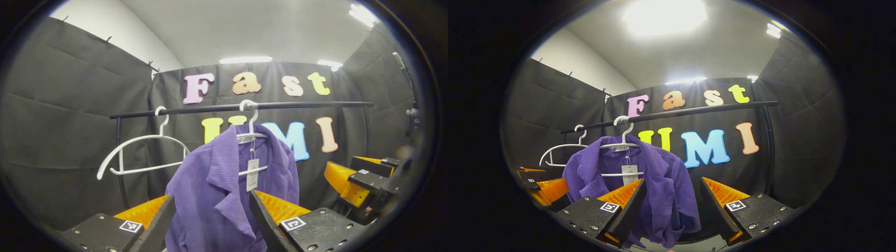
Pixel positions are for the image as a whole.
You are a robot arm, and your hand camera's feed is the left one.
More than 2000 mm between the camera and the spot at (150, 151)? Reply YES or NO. NO.
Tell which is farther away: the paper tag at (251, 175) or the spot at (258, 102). The spot at (258, 102).
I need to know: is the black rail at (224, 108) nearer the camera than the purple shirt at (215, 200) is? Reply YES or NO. NO.
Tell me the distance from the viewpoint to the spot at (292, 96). 1034 mm.
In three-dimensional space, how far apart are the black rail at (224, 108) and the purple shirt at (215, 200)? 262 mm.
